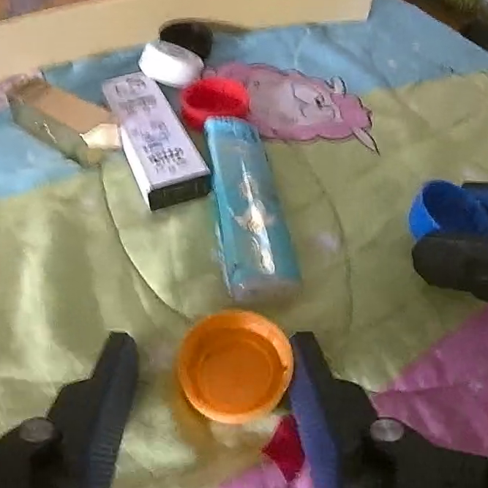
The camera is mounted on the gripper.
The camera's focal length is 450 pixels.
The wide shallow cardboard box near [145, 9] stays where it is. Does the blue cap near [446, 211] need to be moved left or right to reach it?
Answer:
left
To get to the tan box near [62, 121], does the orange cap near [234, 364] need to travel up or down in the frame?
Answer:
up
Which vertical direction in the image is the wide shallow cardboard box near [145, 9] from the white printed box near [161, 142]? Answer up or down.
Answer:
up
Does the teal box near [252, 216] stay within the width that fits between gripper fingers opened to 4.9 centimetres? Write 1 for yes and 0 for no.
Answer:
1
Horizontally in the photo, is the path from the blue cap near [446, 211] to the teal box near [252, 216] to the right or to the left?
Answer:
left
